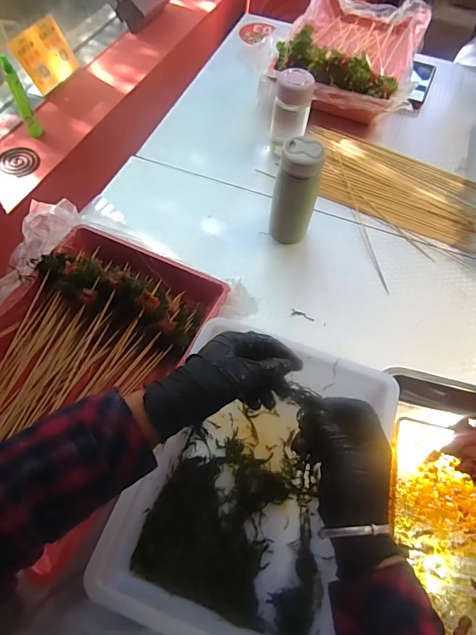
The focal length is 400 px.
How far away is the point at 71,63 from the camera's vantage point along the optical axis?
1.286 metres

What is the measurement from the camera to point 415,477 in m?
0.488

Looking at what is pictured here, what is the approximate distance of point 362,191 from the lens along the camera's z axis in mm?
726

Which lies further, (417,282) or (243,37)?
(243,37)

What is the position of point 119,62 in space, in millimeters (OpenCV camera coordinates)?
(-390, -837, 1346)

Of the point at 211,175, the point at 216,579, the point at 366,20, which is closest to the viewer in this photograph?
the point at 216,579

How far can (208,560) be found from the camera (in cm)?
41.7

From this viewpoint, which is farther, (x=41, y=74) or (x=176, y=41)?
(x=176, y=41)

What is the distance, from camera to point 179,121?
0.821 m

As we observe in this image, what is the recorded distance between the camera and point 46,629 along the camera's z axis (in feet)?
1.202

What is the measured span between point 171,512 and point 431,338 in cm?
43.8

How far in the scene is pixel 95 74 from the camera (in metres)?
1.291

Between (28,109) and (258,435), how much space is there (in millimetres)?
1100

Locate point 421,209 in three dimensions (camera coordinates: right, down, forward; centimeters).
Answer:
(32.7, -19.1, 71.3)

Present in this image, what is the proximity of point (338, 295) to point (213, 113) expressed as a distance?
0.484 m

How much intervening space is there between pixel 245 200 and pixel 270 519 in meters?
0.522

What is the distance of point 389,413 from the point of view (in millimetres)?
446

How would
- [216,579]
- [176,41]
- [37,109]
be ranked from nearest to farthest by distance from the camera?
[216,579] < [37,109] < [176,41]

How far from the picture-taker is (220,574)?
1.345 ft

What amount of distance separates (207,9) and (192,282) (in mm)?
1476

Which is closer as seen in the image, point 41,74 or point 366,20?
point 366,20

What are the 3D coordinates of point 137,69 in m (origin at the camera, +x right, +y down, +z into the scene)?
(-0.329, -0.814, 1.344)

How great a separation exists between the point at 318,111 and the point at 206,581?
0.847 meters
